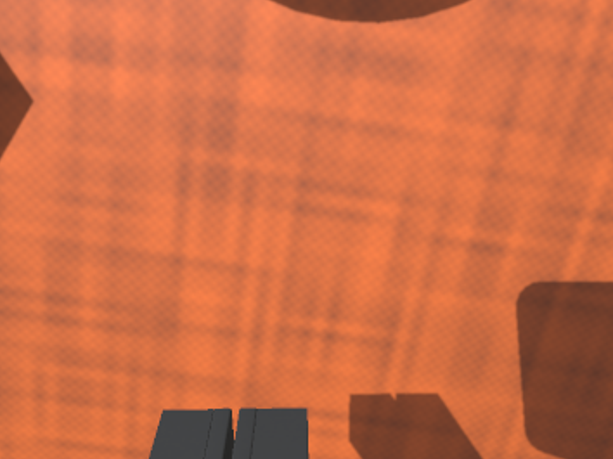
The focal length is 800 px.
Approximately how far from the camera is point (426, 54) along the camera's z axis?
0.145m

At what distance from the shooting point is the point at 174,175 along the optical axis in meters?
0.156

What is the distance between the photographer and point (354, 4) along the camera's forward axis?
5.60 inches

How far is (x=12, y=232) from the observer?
0.534 feet

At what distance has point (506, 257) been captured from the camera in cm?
16.0

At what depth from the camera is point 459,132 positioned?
15.1 cm

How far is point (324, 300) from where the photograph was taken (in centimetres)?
16.6

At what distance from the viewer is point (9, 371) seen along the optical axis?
176 millimetres

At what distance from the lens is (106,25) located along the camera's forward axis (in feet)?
0.478
